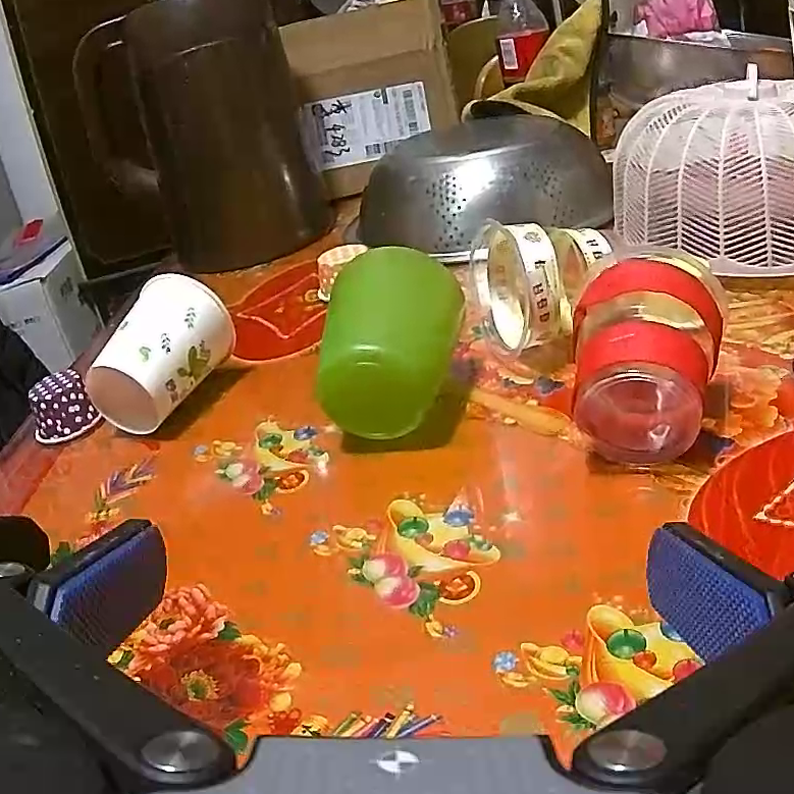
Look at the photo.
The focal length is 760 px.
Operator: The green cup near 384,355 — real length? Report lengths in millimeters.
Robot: around 100 mm
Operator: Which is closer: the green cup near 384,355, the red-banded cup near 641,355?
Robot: the red-banded cup
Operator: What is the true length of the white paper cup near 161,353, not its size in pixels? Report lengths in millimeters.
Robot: around 99 mm
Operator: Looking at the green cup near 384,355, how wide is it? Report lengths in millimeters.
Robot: around 63 mm
